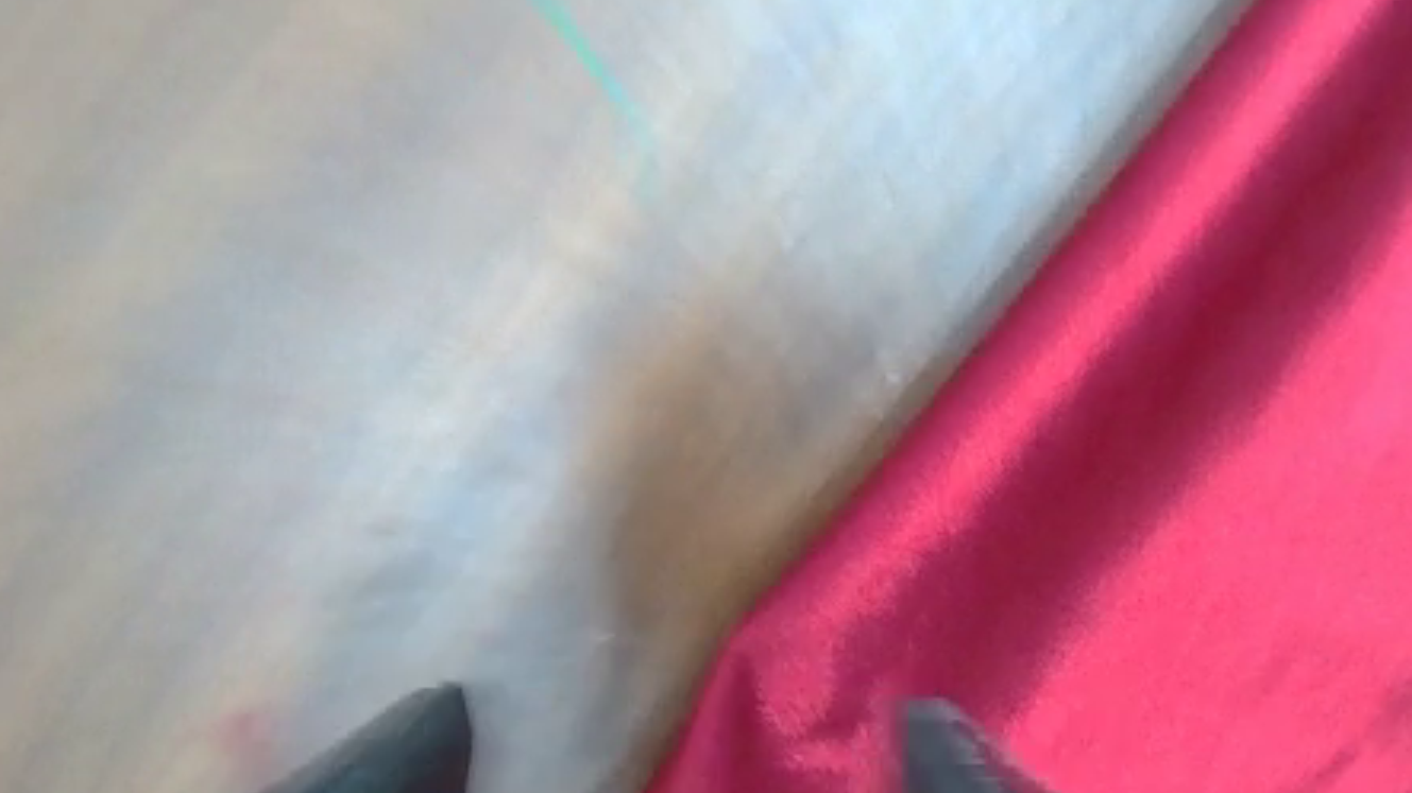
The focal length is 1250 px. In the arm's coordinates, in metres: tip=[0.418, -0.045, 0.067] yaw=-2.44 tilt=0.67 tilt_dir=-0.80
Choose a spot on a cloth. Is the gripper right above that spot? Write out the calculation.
Cloth: at (1314, 527)
Spot straight below the gripper: (714, 603)
Error right in the picture ≈ 0.100 m
Error up in the picture ≈ 0.015 m
Picture right, in the arm's axes = (cos(yaw), sin(yaw)) = (cos(-2.44), sin(-2.44)) = (-0.764, -0.645)
Picture up, in the arm's axes = (-sin(yaw), cos(yaw)) = (0.645, -0.764)
Move = error right × picture right + error up × picture up = 0.100 × (-0.764, -0.645) + 0.015 × (0.645, -0.764) = (-0.067, -0.076) m
Target = tip + move = (0.418, -0.045) + (-0.067, -0.076) = (0.351, -0.121) m
Length of the move = √((-0.067)² + (-0.076)²) = 0.101 m
Lined up (within 0.02 m)? 0.101 ≥ 0.02, so no
